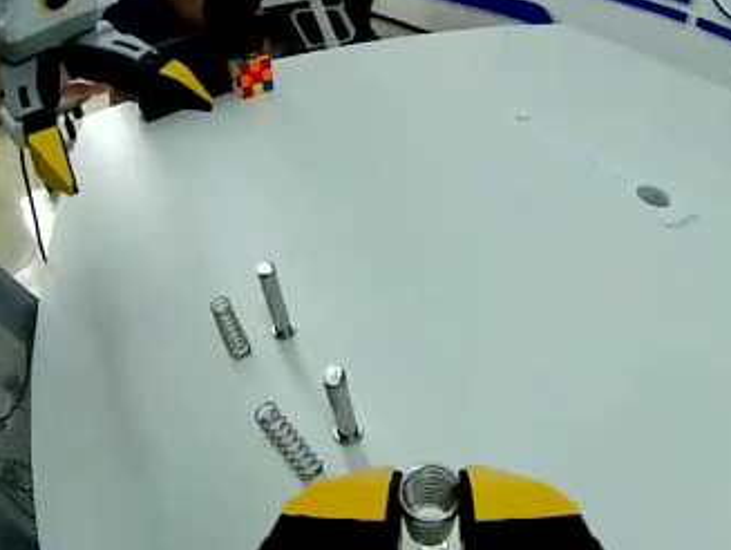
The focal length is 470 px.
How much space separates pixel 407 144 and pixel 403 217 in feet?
0.479

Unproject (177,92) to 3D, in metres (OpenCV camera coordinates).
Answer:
(-0.130, -0.119, 0.283)

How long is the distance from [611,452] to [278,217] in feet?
1.097

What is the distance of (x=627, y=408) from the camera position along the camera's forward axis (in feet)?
0.821

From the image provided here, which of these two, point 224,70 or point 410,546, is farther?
point 224,70

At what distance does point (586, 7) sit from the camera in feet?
6.935

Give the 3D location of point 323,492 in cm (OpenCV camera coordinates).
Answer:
(-1.0, 4.5, 9.1)

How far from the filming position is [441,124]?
563 mm

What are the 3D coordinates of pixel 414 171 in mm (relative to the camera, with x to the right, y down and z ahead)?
(50, -107, 476)

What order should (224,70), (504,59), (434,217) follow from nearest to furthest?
(434,217) < (224,70) < (504,59)

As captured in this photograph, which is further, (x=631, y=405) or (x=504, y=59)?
(x=504, y=59)

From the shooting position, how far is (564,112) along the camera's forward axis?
1.914 feet

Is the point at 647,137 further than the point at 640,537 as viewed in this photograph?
Yes

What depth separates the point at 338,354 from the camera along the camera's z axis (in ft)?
1.007

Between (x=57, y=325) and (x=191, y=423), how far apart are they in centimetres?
17.8

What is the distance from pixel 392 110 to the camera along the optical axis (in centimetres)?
60.2

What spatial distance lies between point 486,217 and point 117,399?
0.335 metres

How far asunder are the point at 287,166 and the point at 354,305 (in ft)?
0.750

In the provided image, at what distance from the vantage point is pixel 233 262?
0.387m

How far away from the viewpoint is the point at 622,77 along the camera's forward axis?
0.721 meters

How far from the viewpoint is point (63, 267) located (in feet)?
1.321

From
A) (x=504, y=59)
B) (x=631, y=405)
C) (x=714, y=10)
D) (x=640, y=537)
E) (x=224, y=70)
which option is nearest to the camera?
(x=640, y=537)

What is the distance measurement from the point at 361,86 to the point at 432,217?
0.373 meters
